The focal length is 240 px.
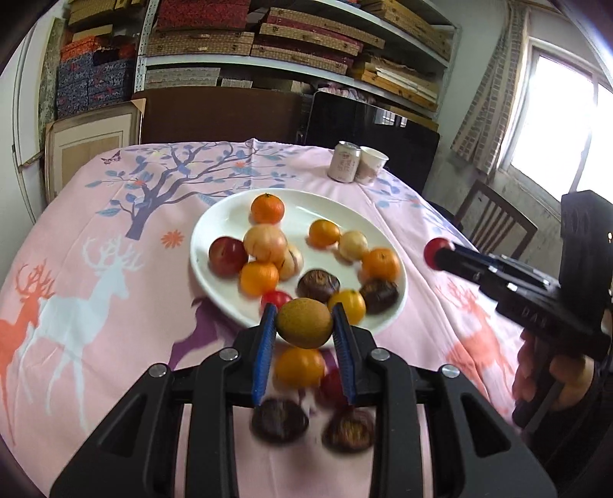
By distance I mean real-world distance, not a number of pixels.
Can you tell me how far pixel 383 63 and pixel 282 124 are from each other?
32.34 inches

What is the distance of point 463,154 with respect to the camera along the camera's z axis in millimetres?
1194

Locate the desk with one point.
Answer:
(96, 230)

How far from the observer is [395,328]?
0.247m

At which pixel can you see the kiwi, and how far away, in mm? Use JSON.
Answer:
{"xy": [305, 323], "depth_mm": 111}

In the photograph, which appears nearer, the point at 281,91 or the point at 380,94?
the point at 281,91

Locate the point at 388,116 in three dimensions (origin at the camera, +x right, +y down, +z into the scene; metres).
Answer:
(0.506, -0.802, 1.163)

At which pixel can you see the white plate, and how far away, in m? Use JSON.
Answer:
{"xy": [215, 226], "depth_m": 0.270}

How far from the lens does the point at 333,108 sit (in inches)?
41.61

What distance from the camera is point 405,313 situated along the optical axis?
10.45 inches

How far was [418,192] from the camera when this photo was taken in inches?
60.75

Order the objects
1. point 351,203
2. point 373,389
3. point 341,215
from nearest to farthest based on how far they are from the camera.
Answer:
point 373,389 < point 341,215 < point 351,203

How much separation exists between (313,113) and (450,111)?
109.8cm

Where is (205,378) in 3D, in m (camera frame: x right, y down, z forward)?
(-0.031, 0.041, 0.064)

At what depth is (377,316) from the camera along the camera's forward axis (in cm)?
22.9

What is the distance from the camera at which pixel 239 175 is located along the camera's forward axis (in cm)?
45.0

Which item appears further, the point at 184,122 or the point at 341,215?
the point at 184,122

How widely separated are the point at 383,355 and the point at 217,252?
7.33 inches

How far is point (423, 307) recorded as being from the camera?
27.7cm

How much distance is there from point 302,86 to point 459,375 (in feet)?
4.677
